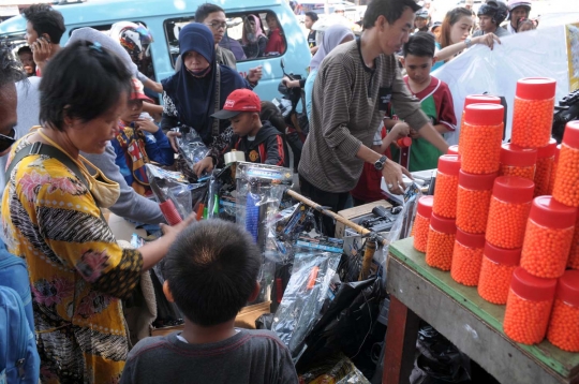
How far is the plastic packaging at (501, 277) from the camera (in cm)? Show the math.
Edges: (502, 247), (491, 302)
Actual size ≈ 13.8 cm
Apparent size = √((502 - 491)² + (302 - 247)²) = 56 px
Focal length ≈ 460 px
Depth = focal length · actual size / apparent size = 460 · 13.8 / 56 = 113.4 cm
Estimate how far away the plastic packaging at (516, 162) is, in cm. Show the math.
Edges: (500, 157), (536, 164)
Actual size ≈ 8.9 cm
Apparent size = √((536 - 500)² + (164 - 157)²) = 37 px
Depth = focal length · actual size / apparent size = 460 · 8.9 / 37 = 110.6 cm
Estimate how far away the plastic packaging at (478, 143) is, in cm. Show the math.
Edges: (484, 103), (477, 174)
Actual size ≈ 17.3 cm
Apparent size = √((484 - 477)² + (174 - 103)²) = 71 px
Depth = focal length · actual size / apparent size = 460 · 17.3 / 71 = 112.1 cm
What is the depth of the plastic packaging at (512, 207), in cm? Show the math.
Edges: (516, 176), (502, 247)
Actual size ≈ 17.0 cm
Apparent size = √((516 - 502)² + (247 - 176)²) = 72 px
Depth = focal length · actual size / apparent size = 460 · 17.0 / 72 = 108.6 cm
